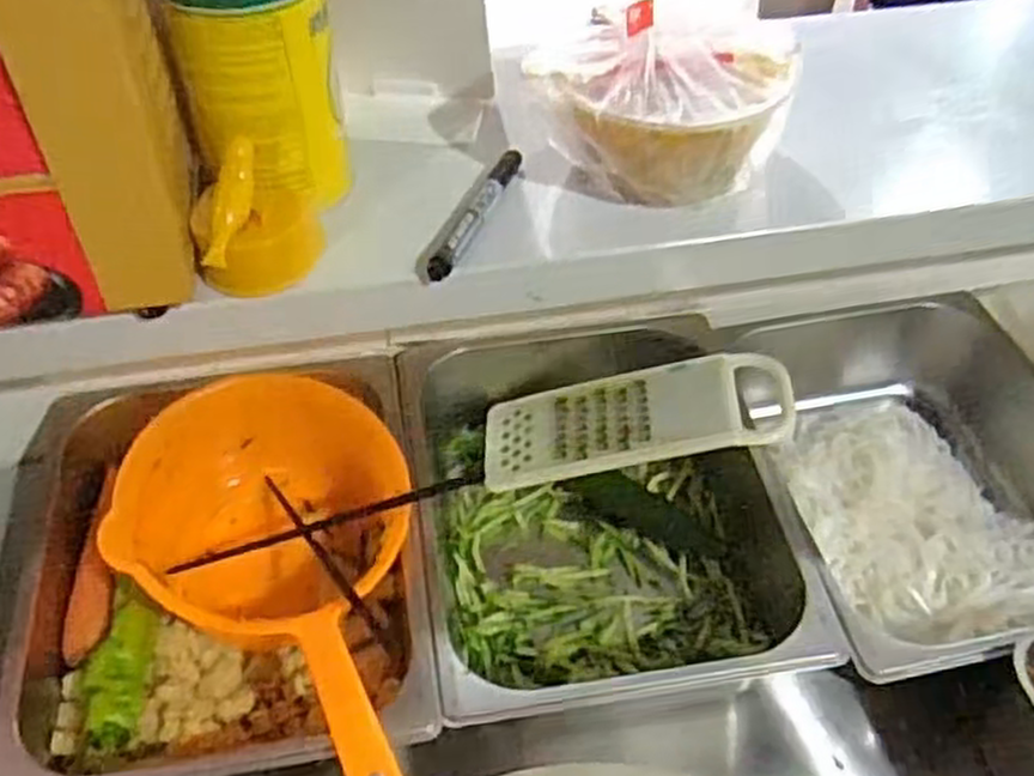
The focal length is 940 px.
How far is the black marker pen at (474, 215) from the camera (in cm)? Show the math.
Opposite edges: (516, 149), (427, 280)
Actual size parallel to the image plane ≈ 10.8 cm
Size in pixels = √((516 - 427)² + (280 - 149)²) = 158 px
Depth = focal length × actual size / size in pixels = 940 × 10.8 / 158 = 64.3 cm
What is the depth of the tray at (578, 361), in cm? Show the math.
Opposite edges: (439, 696), (845, 636)
Actual size parallel to the image plane ≈ 31.5 cm
Size in pixels = √((845 - 439)² + (696 - 636)²) = 410 px
Depth = focal length × actual size / size in pixels = 940 × 31.5 / 410 = 72.2 cm
